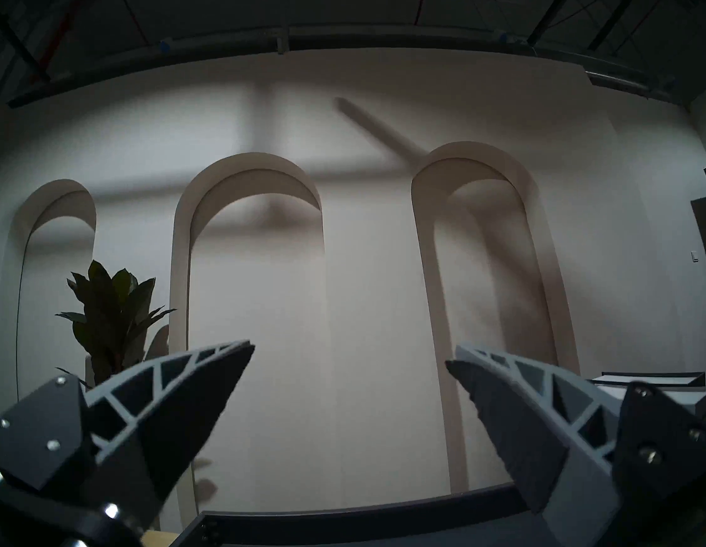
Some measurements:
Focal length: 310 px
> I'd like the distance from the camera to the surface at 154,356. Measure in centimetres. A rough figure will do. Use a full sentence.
The depth of the surface at 154,356 is 140 cm.
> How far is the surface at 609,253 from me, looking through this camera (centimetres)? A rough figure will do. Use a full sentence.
Relative to the camera, the surface at 609,253 sits at a depth of 163 cm.
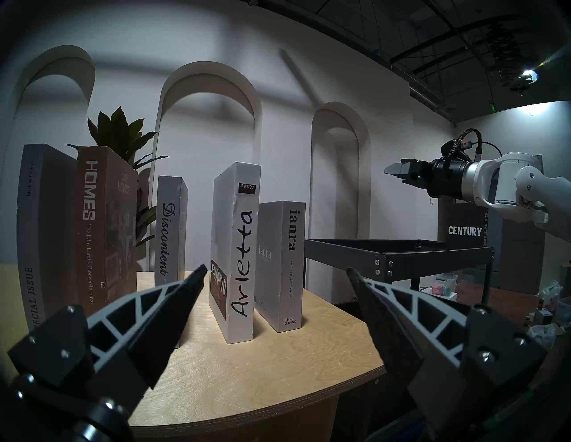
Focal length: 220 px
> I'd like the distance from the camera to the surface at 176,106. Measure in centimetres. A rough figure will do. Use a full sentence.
The depth of the surface at 176,106 is 165 cm.
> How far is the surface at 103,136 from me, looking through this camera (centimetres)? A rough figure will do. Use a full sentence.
Relative to the camera, the surface at 103,136 sits at a depth of 102 cm.
